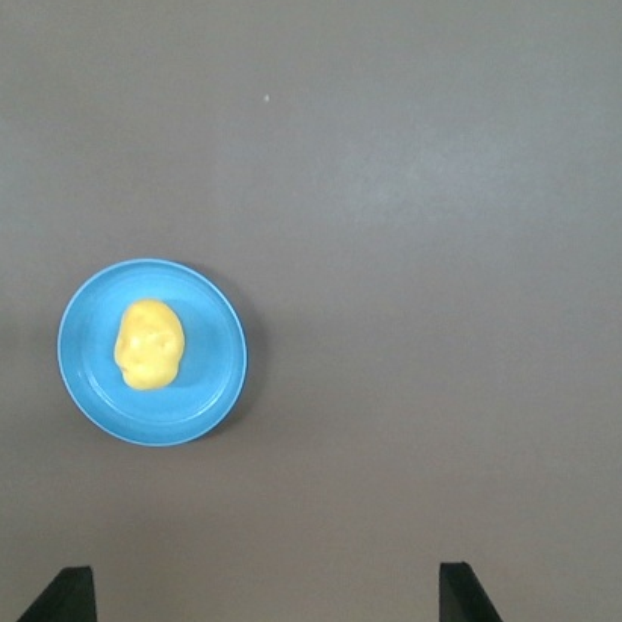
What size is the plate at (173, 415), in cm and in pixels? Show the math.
Actual span ≈ 19.7 cm
Opposite edges: (84, 284), (220, 420)
Span in pixels = √((220 − 84)² + (420 − 284)²) = 192 px
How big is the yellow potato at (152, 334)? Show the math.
Actual span ≈ 8.9 cm
Opposite edges: (138, 387), (161, 301)
Span in pixels = √((161 − 138)² + (387 − 301)²) = 89 px
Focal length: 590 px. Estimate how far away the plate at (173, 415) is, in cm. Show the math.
Distance from the camera = focal length × actual span / span in pixels = 590 × 19.7 / 192 = 60.5 cm
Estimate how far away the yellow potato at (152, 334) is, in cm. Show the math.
Distance from the camera = focal length × actual span / span in pixels = 590 × 8.9 / 89 = 59.0 cm
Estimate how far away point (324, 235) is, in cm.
59.9
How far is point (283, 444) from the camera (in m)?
0.64
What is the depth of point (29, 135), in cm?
58.8
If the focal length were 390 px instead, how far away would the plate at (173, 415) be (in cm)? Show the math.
Distance from the camera = focal length × actual span / span in pixels = 390 × 19.7 / 192 = 40.0 cm
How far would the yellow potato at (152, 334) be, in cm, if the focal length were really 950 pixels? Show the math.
Distance from the camera = focal length × actual span / span in pixels = 950 × 8.9 / 89 = 95.0 cm
